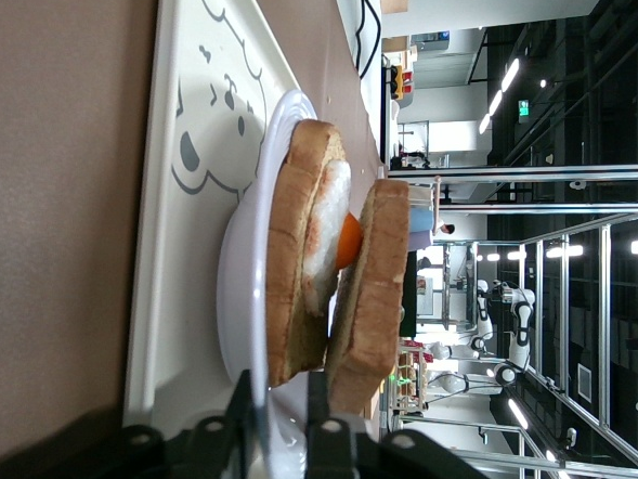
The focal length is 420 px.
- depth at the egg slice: 18.4 cm.
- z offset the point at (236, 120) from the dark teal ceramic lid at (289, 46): Not in this picture.
